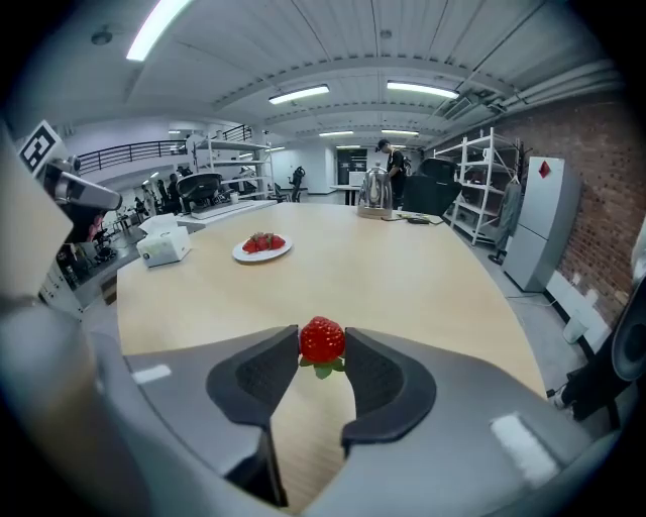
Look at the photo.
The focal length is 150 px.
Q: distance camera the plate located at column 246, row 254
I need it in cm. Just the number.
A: 34.2
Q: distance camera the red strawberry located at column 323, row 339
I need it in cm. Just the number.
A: 10.0
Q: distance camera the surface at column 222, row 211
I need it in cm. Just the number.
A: 80.7
